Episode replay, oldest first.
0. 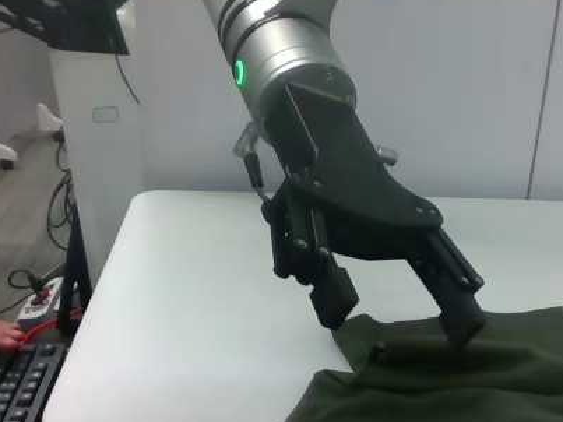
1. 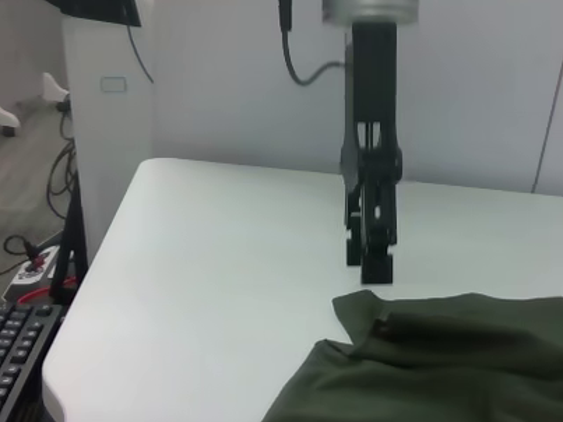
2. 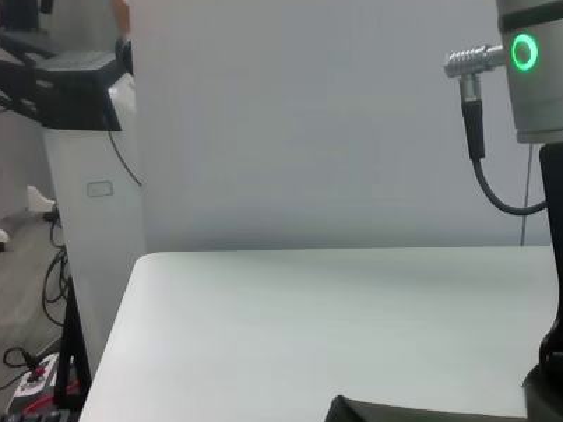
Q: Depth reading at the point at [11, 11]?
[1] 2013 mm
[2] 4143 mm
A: [1] 2013 mm
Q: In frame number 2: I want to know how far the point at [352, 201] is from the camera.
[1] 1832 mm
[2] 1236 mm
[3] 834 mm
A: [3] 834 mm
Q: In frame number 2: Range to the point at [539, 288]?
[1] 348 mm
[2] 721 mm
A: [2] 721 mm
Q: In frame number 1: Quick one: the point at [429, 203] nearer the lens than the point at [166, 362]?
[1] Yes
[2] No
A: [2] No
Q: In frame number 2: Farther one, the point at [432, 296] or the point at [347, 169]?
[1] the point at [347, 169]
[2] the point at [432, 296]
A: [1] the point at [347, 169]
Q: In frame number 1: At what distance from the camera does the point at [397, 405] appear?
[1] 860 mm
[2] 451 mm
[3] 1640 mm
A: [2] 451 mm
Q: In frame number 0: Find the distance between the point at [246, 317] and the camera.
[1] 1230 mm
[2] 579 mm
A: [2] 579 mm
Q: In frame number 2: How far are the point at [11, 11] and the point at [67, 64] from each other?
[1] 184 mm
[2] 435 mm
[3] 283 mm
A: [2] 435 mm
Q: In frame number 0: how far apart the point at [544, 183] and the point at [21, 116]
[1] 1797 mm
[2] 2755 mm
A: [2] 2755 mm
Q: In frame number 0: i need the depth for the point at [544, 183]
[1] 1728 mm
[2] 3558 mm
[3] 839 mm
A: [3] 839 mm
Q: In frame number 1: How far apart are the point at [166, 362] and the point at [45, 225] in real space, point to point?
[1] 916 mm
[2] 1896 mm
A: [2] 1896 mm
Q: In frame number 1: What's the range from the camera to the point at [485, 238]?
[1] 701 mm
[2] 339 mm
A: [1] 701 mm
